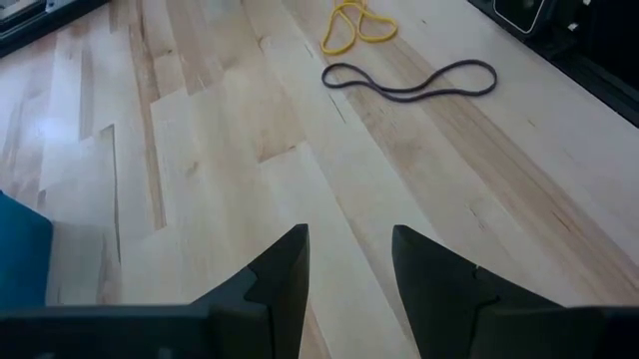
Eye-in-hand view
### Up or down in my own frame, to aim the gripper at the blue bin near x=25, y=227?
Down

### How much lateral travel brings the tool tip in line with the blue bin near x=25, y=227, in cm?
Left by 25.7 cm

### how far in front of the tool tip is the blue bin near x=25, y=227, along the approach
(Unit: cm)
13.9 cm

